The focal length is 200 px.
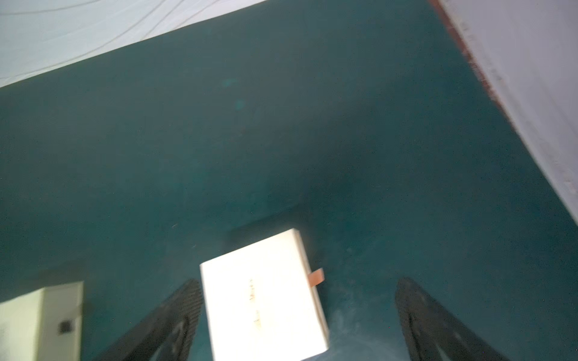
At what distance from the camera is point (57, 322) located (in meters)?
0.23

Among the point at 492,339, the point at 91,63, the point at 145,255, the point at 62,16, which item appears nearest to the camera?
the point at 492,339

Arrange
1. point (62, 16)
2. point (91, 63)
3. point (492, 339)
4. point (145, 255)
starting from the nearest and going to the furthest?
point (492, 339) → point (145, 255) → point (62, 16) → point (91, 63)

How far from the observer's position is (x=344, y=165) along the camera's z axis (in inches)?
9.63

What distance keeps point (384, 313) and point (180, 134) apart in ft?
1.05

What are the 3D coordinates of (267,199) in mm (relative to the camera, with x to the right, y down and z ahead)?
(-29, 24, 244)

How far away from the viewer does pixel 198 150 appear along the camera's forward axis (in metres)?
0.28

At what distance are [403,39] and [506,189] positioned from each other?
22.2 centimetres

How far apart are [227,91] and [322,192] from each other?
0.20 meters

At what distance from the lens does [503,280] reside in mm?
190

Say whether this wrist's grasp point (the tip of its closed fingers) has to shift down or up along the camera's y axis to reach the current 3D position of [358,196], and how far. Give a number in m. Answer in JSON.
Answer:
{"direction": "up", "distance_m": 0.030}

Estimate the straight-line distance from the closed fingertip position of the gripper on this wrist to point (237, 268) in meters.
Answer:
0.12

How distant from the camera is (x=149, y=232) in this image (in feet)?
0.82

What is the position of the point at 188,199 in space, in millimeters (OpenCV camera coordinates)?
(-131, 26, 257)

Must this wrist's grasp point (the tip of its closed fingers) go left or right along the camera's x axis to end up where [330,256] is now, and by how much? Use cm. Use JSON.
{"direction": "right", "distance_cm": 4.1}

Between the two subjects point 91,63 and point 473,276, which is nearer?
point 473,276

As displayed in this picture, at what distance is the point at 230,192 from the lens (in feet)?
0.83

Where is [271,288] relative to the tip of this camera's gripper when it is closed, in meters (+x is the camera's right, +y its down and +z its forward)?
(-0.018, 0.043, 0.089)

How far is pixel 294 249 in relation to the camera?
19.1 centimetres

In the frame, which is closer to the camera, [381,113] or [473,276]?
[473,276]

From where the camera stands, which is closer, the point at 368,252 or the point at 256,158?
the point at 368,252

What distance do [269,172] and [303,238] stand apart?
86 mm

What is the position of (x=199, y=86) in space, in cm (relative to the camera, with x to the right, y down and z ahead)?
(-14.2, -13.1, 31.2)

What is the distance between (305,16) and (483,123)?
290 mm

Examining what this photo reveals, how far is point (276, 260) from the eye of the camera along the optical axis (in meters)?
0.19

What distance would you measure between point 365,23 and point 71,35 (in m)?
0.48

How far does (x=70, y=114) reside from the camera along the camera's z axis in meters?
0.33
